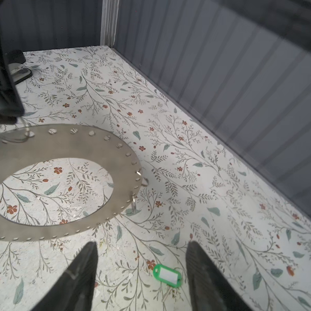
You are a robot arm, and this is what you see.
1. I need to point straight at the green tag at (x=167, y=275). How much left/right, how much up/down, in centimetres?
right by 4.2 cm / down by 21.3 cm
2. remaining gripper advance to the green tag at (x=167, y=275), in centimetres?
10.9 cm
